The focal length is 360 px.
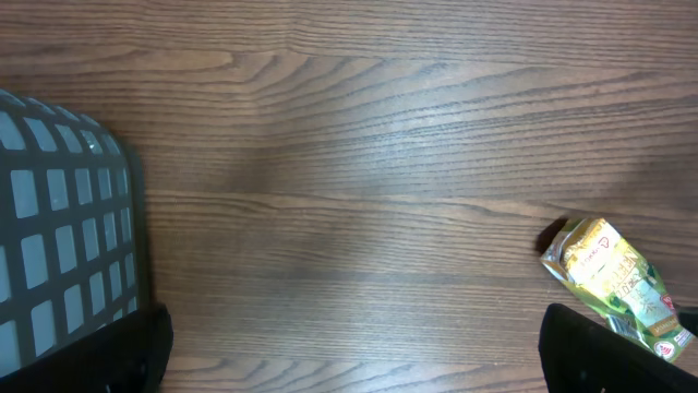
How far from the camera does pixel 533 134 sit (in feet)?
1.04

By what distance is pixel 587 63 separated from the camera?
310mm

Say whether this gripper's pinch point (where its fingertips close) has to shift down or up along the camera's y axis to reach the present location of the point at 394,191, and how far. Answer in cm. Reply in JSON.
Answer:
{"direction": "up", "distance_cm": 3.9}

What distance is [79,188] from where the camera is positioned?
8.49 inches

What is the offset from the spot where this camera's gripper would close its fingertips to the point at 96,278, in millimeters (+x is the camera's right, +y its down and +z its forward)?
(-164, 19, 133)

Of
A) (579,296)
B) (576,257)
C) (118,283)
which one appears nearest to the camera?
(118,283)

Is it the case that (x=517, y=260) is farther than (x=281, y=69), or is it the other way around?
(x=517, y=260)

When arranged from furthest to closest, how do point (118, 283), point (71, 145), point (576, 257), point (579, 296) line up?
point (579, 296)
point (576, 257)
point (118, 283)
point (71, 145)

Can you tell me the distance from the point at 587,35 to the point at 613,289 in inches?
8.54

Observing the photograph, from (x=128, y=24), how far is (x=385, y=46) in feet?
0.73

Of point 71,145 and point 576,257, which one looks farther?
point 576,257

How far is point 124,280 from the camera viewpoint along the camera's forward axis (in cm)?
26.3

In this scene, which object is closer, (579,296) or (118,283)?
(118,283)

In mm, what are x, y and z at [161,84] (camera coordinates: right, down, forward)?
(-165, -99, 307)

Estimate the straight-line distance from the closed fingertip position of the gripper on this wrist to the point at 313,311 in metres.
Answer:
0.25

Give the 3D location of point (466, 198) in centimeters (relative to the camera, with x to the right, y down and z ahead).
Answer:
(10.5, 0.0, 32.3)

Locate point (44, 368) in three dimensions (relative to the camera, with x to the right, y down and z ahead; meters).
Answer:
(-0.054, 0.030, 0.062)

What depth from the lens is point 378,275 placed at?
33.1 centimetres

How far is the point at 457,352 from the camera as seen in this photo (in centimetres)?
34.2

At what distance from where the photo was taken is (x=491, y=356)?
343 mm

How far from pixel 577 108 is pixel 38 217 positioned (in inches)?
15.72

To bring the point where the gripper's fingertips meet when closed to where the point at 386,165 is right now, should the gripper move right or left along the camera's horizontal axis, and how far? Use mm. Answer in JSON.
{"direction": "right", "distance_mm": 33}

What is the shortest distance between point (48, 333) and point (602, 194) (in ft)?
1.39

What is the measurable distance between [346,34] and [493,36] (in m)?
0.13

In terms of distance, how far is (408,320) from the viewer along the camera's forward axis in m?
0.34

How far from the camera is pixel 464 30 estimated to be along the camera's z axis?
0.30 metres

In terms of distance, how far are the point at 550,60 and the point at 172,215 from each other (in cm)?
36.4
